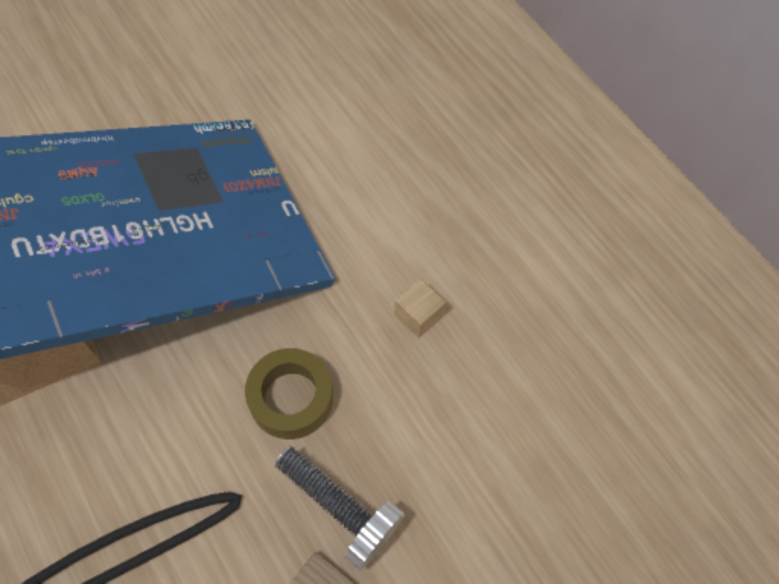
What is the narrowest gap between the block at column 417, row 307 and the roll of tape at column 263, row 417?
Around 5.9 cm
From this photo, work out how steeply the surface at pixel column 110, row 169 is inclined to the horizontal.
Around 24 deg
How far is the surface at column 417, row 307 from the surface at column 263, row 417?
Around 11.3 cm
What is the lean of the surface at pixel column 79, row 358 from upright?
Around 0 deg
